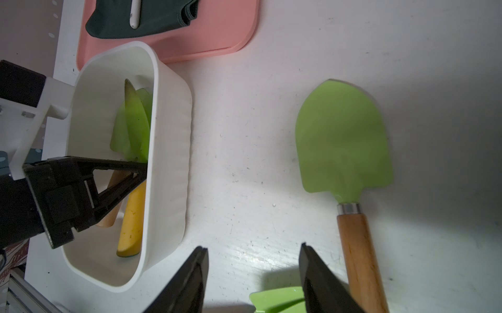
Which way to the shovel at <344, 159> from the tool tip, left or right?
right

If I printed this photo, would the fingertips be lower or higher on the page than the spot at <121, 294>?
The fingertips are higher in the photo.

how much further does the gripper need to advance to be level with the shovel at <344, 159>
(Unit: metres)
0.081 metres ahead.

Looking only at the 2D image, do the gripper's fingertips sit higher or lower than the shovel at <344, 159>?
The gripper's fingertips are lower in the 2D image.

